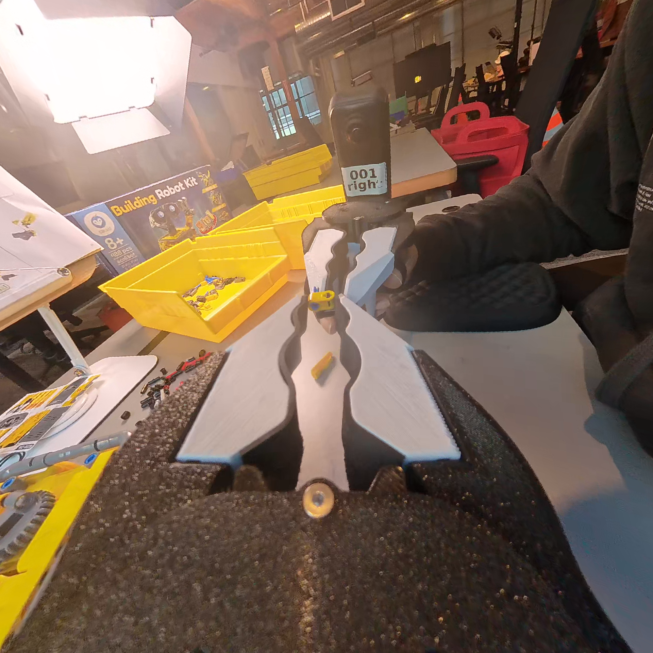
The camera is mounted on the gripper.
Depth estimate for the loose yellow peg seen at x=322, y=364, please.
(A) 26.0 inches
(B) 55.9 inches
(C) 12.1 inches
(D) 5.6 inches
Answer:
C
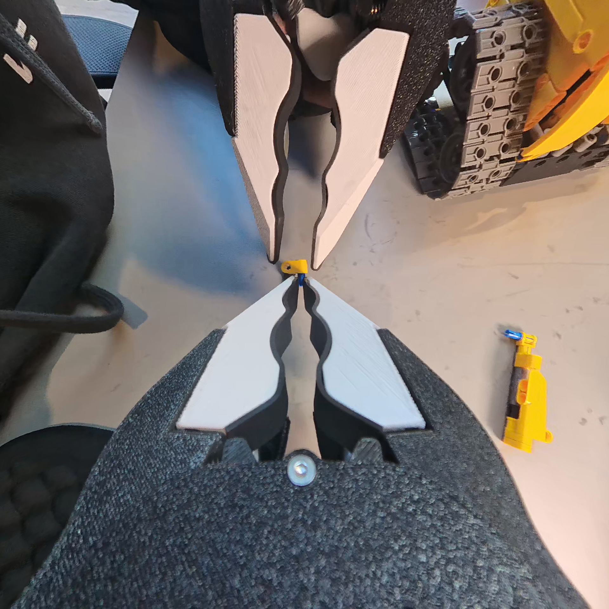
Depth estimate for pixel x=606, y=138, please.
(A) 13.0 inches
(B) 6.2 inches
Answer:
B
